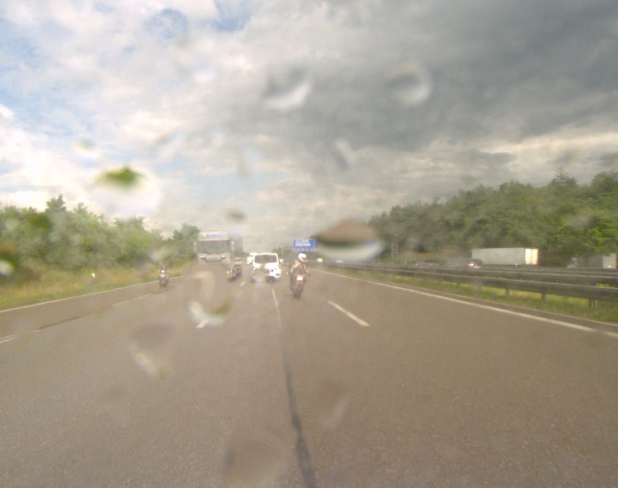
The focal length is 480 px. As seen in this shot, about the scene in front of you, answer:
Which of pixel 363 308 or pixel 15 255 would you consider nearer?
pixel 363 308

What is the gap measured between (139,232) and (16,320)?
47.6 meters

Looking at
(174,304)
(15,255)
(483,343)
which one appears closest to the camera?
(483,343)

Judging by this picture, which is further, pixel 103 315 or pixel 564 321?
pixel 103 315

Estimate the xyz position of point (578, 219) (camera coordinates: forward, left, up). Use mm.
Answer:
(60255, -30756, 2646)

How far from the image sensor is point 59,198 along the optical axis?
4213cm

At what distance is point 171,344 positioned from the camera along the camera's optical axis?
911 cm

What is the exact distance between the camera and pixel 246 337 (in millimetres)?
10053

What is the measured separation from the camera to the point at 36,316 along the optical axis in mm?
14320

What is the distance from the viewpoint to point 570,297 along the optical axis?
40.5 ft

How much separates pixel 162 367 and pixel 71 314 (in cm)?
933

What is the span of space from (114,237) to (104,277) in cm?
1370

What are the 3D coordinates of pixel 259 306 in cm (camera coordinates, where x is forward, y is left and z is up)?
(1641, 188, -220)

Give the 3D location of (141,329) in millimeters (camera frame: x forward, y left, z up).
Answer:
(11327, 4245, -2133)

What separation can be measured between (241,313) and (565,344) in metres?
8.37

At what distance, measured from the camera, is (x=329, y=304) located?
16.7 m

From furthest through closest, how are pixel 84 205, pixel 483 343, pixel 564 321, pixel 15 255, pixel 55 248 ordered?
pixel 84 205, pixel 55 248, pixel 15 255, pixel 564 321, pixel 483 343

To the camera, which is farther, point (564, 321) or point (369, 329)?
point (564, 321)

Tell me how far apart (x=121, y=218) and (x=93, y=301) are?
4880 centimetres

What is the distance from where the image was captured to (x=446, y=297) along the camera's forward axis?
59.1 feet

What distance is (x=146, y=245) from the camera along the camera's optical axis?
2196 inches

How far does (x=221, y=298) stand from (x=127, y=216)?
177ft

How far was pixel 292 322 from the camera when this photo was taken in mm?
12320
